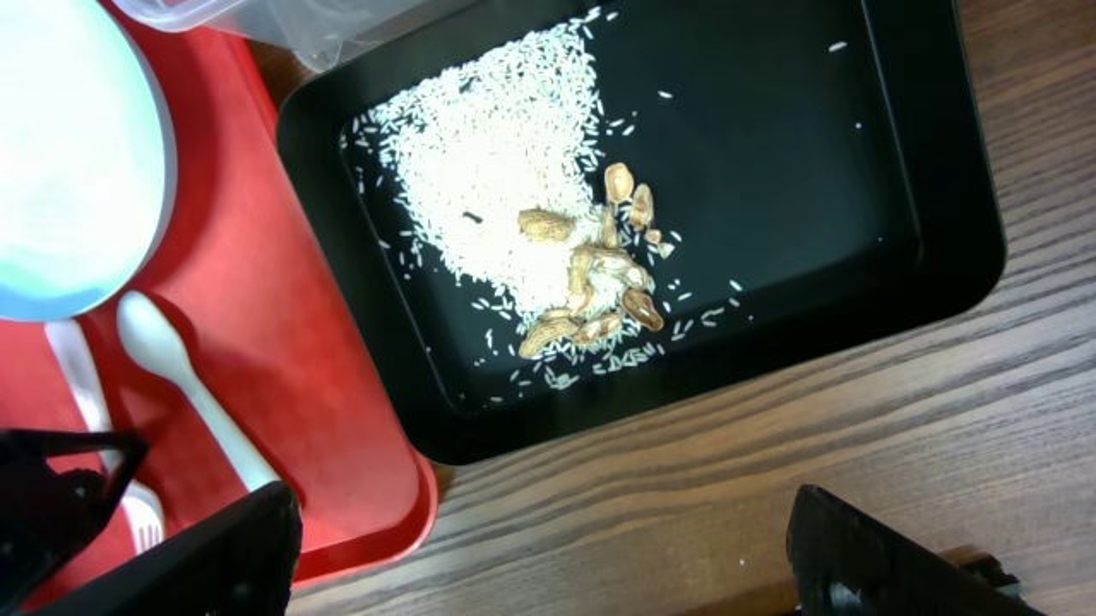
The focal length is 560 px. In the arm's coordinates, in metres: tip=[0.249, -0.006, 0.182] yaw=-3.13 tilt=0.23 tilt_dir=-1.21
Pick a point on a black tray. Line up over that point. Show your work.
Black tray: pixel (809, 154)
Where the gripper would land: (574, 299)
Error right in the picture ≈ 0.105 m
Error up in the picture ≈ 0.069 m
Picture right, in the arm's axes = (cos(yaw), sin(yaw)) = (cos(-3.13), sin(-3.13)) = (-1.000, -0.012)
Picture up, in the arm's axes = (-sin(yaw), cos(yaw)) = (0.012, -1.000)
Move = error right × picture right + error up × picture up = 0.105 × (-1.000, -0.012) + 0.069 × (0.012, -1.000) = (-0.104, -0.070) m
New position = tip + move = (0.249, -0.006) + (-0.104, -0.070) = (0.145, -0.076) m
Length of the move = √((-0.104)² + (-0.070)²) = 0.125 m
Lined up before moving (within 0.02 m)? 0.125 ≥ 0.02, so no
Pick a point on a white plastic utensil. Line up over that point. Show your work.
White plastic utensil: pixel (154, 344)
Where the gripper would land: (574, 299)
Error right in the picture ≈ -0.230 m
Error up in the picture ≈ -0.032 m
Picture right, in the arm's axes = (cos(yaw), sin(yaw)) = (cos(-3.13), sin(-3.13)) = (-1.000, -0.012)
Picture up, in the arm's axes = (-sin(yaw), cos(yaw)) = (0.012, -1.000)
Move = error right × picture right + error up × picture up = -0.230 × (-1.000, -0.012) + (-0.032) × (0.012, -1.000) = (0.230, 0.035) m
New position = tip + move = (0.249, -0.006) + (0.230, 0.035) = (0.479, 0.029) m
Length of the move = √(0.230² + 0.035²) = 0.233 m
Lined up before moving (within 0.02 m)? 0.233 ≥ 0.02, so no
